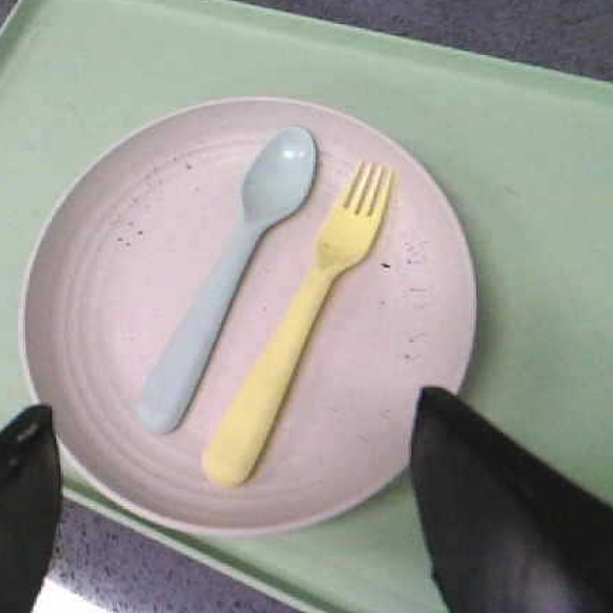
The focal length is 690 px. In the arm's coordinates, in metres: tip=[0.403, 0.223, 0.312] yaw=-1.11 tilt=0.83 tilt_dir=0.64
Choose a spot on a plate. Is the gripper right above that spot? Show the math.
Plate: pixel (137, 233)
Where the gripper would land: (335, 534)
Offset right in the image: about -0.089 m
Offset up in the image: about 0.147 m
Image right, in the arm's axes = (cos(yaw), sin(yaw)) = (cos(-1.11), sin(-1.11)) = (0.445, -0.896)
Image up, in the arm's axes = (-sin(yaw), cos(yaw)) = (0.896, 0.445)
Move = offset right * image right + offset up * image up = -0.089 * (0.445, -0.896) + 0.147 * (0.896, 0.445) = (0.092, 0.145) m
Goal = tip + move = (0.403, 0.223) + (0.092, 0.145) = (0.495, 0.368) m
Length of the move = sqrt(0.092^2 + 0.145^2) = 0.172 m
Lined up (within 0.02 m)? 0.172 >= 0.02, so no
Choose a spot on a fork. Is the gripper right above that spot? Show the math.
Fork: pixel (347, 236)
Where the gripper would land: (335, 534)
Offset right in the image: about 0.017 m
Offset up in the image: about 0.130 m
Image right, in the arm's axes = (cos(yaw), sin(yaw)) = (cos(-1.11), sin(-1.11)) = (0.445, -0.896)
Image up, in the arm's axes = (-sin(yaw), cos(yaw)) = (0.896, 0.445)
Move = offset right * image right + offset up * image up = 0.017 * (0.445, -0.896) + 0.130 * (0.896, 0.445) = (0.124, 0.043) m
Goal = tip + move = (0.403, 0.223) + (0.124, 0.043) = (0.527, 0.266) m
Length of the move = sqrt(0.124^2 + 0.043^2) = 0.131 m
Lined up (within 0.02 m)? 0.131 >= 0.02, so no
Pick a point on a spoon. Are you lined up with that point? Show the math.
Spoon: pixel (278, 182)
Where the gripper would land: (335, 534)
Offset right in the image: about -0.014 m
Offset up in the image: about 0.165 m
Image right, in the arm's axes = (cos(yaw), sin(yaw)) = (cos(-1.11), sin(-1.11)) = (0.445, -0.896)
Image up, in the arm's axes = (-sin(yaw), cos(yaw)) = (0.896, 0.445)
Move = offset right * image right + offset up * image up = -0.014 * (0.445, -0.896) + 0.165 * (0.896, 0.445) = (0.142, 0.086) m
Goal = tip + move = (0.403, 0.223) + (0.142, 0.086) = (0.545, 0.309) m
Length of the move = sqrt(0.142^2 + 0.086^2) = 0.166 m
Lined up (within 0.02 m)? 0.166 >= 0.02, so no
